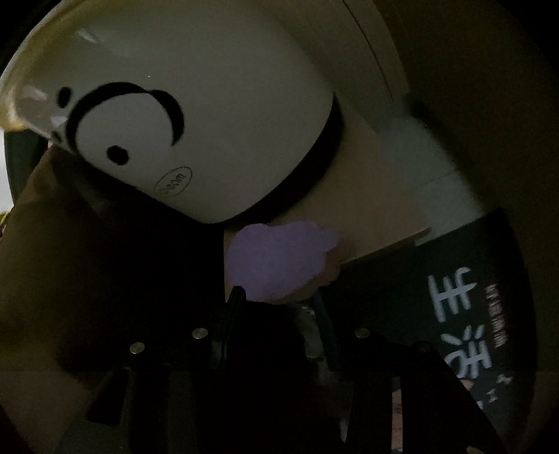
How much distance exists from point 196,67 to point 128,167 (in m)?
0.094

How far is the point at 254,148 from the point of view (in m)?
0.150

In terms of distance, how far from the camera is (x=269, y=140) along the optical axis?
0.149m

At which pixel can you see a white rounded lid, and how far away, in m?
(195, 115), 0.120 m

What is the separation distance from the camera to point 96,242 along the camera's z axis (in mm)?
166

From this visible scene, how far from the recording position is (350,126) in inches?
7.44

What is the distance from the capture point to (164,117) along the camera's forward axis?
0.371 ft

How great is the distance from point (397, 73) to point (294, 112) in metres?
0.326

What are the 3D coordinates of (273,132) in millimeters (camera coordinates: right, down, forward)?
(-3, -77, 146)

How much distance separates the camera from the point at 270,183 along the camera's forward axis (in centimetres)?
17.7

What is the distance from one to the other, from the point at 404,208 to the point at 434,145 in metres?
0.288

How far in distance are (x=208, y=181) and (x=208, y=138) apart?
38 millimetres

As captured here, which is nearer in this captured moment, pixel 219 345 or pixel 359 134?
pixel 219 345

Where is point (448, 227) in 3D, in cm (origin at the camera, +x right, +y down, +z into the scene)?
(25.9, -1.4, 25.2)

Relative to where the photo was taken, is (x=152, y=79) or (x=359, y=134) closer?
(x=152, y=79)

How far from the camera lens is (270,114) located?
13.6 centimetres

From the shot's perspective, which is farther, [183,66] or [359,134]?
[359,134]

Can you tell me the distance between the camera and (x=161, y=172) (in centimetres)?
14.6
